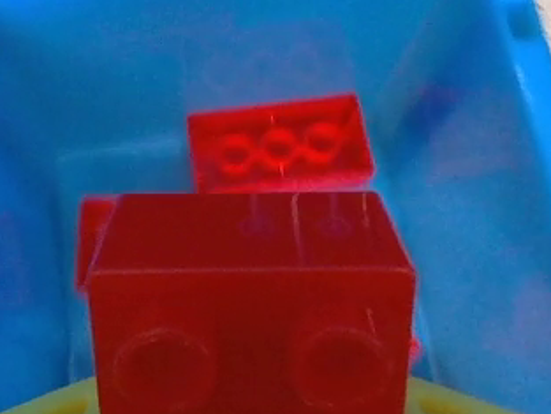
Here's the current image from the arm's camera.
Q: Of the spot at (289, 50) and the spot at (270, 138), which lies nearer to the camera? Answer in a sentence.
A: When the spot at (289, 50) and the spot at (270, 138) are compared by distance to the camera, the closer is the spot at (289, 50).
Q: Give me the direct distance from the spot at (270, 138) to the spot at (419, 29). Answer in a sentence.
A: From the spot at (270, 138) to the spot at (419, 29) it is 0.067 metres.
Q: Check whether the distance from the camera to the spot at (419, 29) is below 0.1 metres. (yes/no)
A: no
